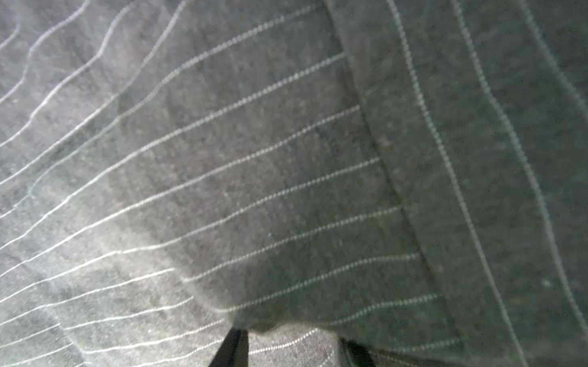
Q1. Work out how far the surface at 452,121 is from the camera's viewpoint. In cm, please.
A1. 6.5 centimeters

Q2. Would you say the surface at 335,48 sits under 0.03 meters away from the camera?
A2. No

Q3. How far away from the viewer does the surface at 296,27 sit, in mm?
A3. 65 millimeters

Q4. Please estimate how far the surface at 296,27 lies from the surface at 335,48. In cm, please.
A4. 1.1 centimeters

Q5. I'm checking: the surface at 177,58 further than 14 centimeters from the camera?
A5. No

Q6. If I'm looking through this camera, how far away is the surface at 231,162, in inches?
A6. 3.2 inches

